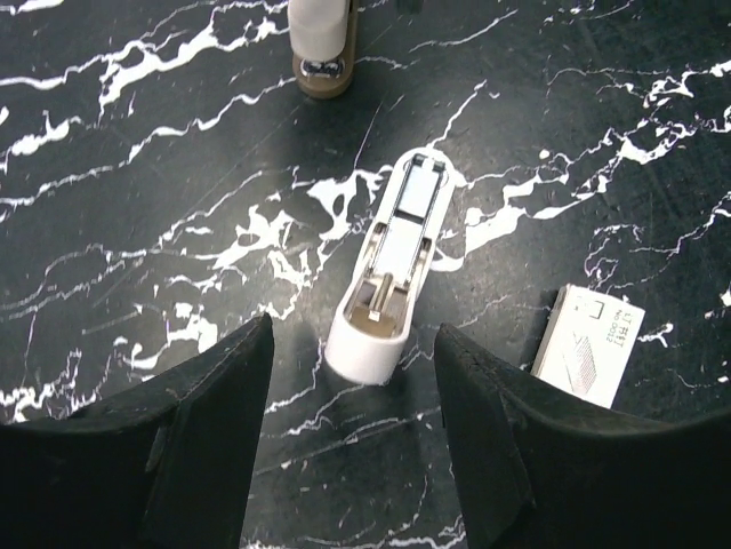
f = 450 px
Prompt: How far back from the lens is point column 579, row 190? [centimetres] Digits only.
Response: 19.7

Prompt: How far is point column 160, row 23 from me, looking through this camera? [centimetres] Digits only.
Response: 21.3

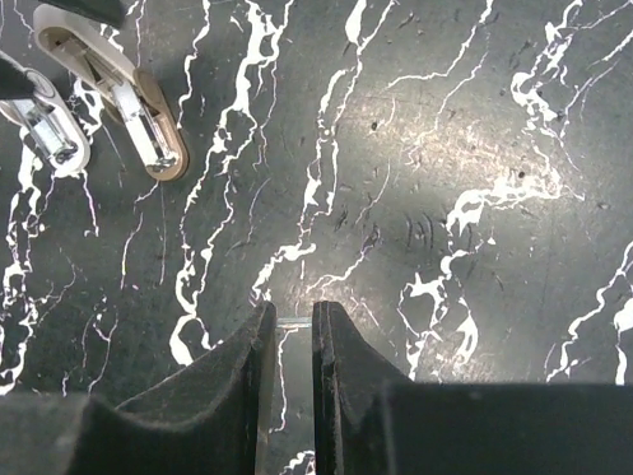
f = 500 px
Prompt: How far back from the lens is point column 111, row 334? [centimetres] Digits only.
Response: 34.4

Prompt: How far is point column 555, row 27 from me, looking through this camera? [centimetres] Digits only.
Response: 26.7

